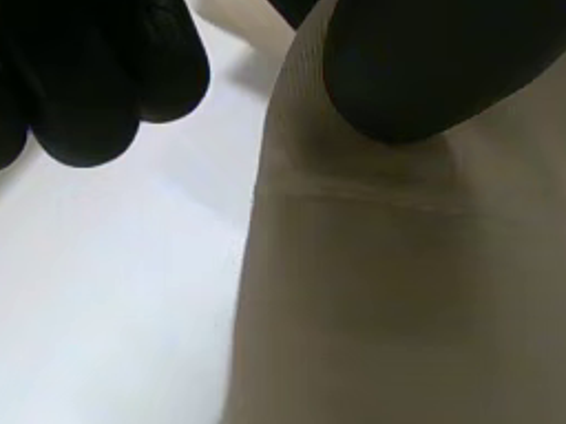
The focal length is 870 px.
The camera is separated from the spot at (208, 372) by 41.7 cm.
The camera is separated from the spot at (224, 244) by 46.9 cm.
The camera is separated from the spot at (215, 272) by 45.6 cm.
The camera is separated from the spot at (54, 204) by 56.8 cm.
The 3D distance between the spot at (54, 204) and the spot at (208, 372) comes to 20.8 cm.
